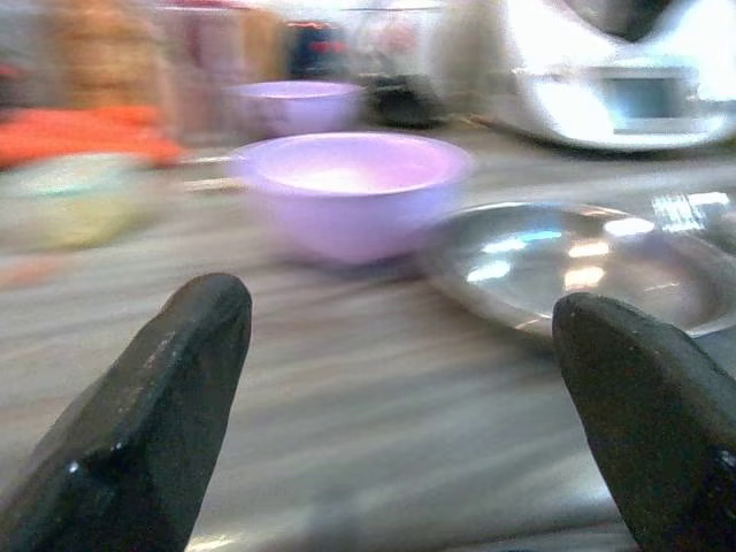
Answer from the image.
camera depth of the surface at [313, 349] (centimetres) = 22.7
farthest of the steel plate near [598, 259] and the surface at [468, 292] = steel plate near [598, 259]
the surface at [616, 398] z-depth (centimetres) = 7.8
